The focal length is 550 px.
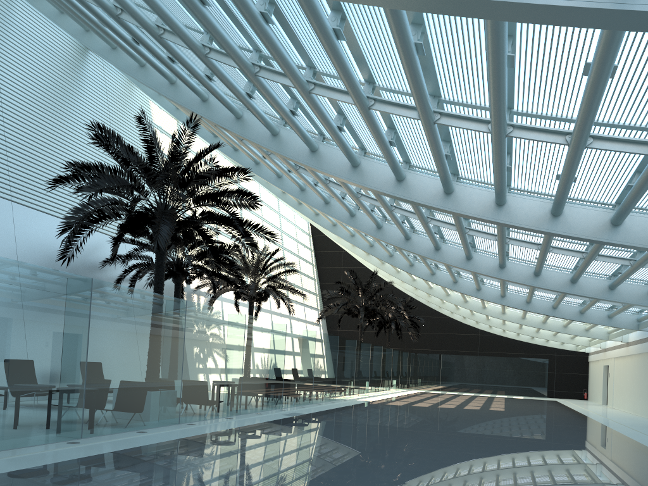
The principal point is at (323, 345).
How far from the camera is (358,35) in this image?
21.3 feet

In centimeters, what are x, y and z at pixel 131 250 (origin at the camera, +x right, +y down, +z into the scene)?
(-682, -338, 1954)

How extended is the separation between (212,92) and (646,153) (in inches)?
299

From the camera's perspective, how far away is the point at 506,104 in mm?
6277

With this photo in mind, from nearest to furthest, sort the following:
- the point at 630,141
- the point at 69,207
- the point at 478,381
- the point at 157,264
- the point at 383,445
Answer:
the point at 630,141
the point at 383,445
the point at 157,264
the point at 69,207
the point at 478,381

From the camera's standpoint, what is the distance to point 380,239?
16.8m

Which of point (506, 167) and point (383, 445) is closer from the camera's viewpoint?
point (506, 167)

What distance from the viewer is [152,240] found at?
523 inches

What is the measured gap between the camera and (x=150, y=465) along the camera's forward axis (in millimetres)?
7365

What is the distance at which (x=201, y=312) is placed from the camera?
12388mm

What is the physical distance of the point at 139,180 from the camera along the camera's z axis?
12806 mm

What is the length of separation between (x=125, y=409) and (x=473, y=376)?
31.7 m

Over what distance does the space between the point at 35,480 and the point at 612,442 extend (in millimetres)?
12279

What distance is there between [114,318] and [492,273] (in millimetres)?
10529

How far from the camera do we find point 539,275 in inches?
603

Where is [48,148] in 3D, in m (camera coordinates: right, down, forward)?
(-8.89, -6.36, 17.80)

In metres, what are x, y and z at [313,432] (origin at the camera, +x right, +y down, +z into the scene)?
(-0.23, 1.87, 11.90)

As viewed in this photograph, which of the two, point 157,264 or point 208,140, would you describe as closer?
point 157,264

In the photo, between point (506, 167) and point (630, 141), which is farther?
point (506, 167)

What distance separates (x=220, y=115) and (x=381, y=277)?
3115cm

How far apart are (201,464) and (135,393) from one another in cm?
333

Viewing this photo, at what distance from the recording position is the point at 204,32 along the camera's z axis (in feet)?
27.9

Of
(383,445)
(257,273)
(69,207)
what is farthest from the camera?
(257,273)
